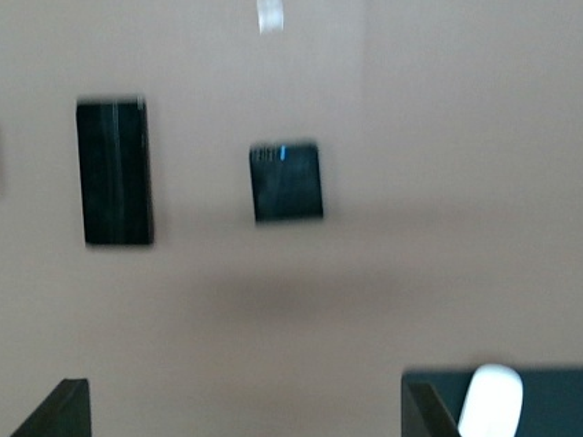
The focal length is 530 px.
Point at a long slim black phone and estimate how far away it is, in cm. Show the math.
Position in the image: (110, 125)
Endpoints: (110, 100), (119, 244)
Span in the image = sqrt((119 - 110)^2 + (244 - 100)^2) = 144 px
Actual span: about 15.0 cm
Distance from the camera = focal length * actual span / span in the image = 530 * 15.0 / 144 = 55.2 cm
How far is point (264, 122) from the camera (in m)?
0.542
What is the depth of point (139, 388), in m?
0.605
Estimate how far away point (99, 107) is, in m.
0.539
